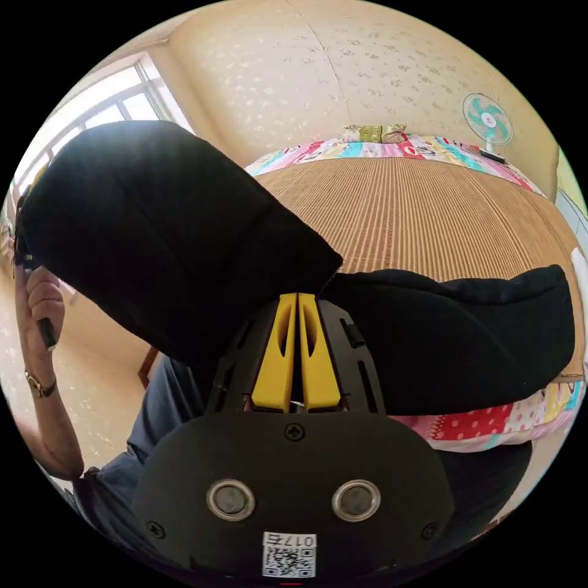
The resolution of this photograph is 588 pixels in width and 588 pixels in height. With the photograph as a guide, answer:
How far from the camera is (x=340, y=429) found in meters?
0.044

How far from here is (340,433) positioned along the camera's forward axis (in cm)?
4.3

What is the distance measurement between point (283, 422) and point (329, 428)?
0.049 feet

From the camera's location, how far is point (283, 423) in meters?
0.046

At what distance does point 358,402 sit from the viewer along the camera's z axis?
57 millimetres

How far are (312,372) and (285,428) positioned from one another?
28 millimetres

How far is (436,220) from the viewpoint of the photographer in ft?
0.931

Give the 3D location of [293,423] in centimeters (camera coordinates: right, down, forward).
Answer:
(-0.1, 3.9, 4.6)

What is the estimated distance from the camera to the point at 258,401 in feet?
0.193

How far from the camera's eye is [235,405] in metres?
0.056

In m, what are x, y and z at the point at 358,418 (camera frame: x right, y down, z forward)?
(0.021, 0.039, 0.047)

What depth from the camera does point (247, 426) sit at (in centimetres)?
4.5

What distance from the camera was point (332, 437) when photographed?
0.042 metres

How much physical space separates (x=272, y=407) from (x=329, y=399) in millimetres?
22

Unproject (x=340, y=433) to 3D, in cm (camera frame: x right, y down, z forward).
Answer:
(1.4, 4.2, 4.3)
